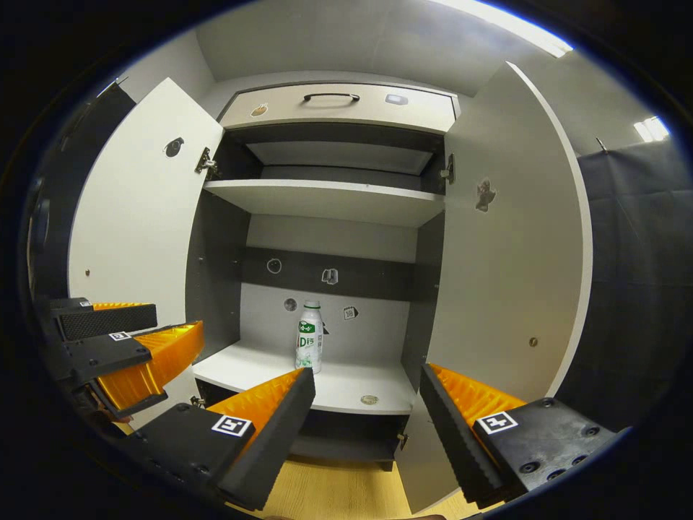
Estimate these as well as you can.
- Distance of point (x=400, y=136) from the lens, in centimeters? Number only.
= 40.1
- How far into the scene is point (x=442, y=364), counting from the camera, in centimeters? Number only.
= 27.2
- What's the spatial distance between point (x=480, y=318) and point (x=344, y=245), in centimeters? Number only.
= 43.6
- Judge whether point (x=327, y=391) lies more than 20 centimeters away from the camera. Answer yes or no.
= yes
